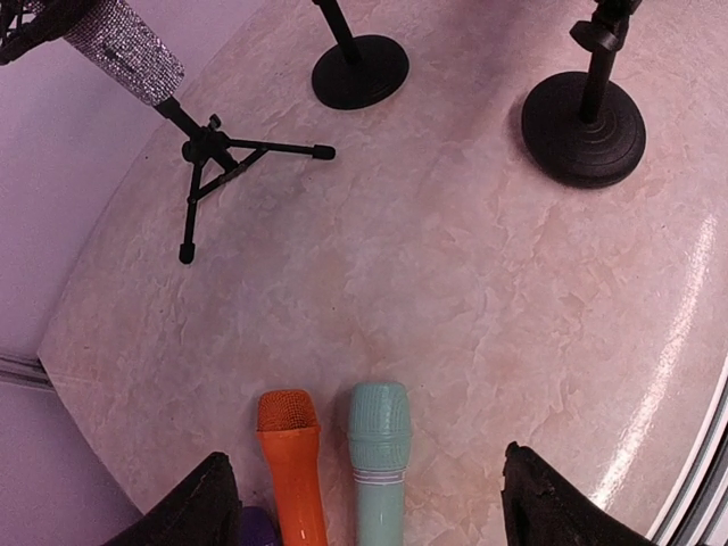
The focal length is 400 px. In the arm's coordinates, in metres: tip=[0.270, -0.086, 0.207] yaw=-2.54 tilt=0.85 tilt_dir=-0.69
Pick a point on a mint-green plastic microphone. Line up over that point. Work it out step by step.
Mint-green plastic microphone: at (380, 427)
Spot straight below the gripper: (453, 432)
Gap right in the image ≈ -0.043 m
Gap up in the image ≈ 0.008 m
Image right, in the arm's axes = (cos(yaw), sin(yaw)) = (cos(-2.54), sin(-2.54)) = (-0.824, -0.566)
Image up, in the arm's axes = (-sin(yaw), cos(yaw)) = (0.566, -0.824)
Move = gap right · image right + gap up · image up = -0.043 · (-0.824, -0.566) + 0.008 · (0.566, -0.824) = (0.040, 0.018) m
Target = tip + move = (0.270, -0.086) + (0.040, 0.018) = (0.310, -0.068) m
Distance to move = √(0.040² + 0.018²) = 0.044 m
Lined up before moving (within 0.02 m)? 0.044 ≥ 0.02, so no
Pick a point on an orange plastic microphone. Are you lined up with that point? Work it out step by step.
Orange plastic microphone: at (289, 429)
Spot straight below the gripper: (453, 432)
Gap right in the image ≈ -0.108 m
Gap up in the image ≈ 0.005 m
Image right, in the arm's axes = (cos(yaw), sin(yaw)) = (cos(-2.54), sin(-2.54)) = (-0.824, -0.566)
Image up, in the arm's axes = (-sin(yaw), cos(yaw)) = (0.566, -0.824)
Move = gap right · image right + gap up · image up = -0.108 · (-0.824, -0.566) + 0.005 · (0.566, -0.824) = (0.092, 0.057) m
Target = tip + move = (0.270, -0.086) + (0.092, 0.057) = (0.362, -0.029) m
Distance to move = √(0.092² + 0.057²) = 0.108 m
Lined up (within 0.02 m)? 0.108 ≥ 0.02, so no
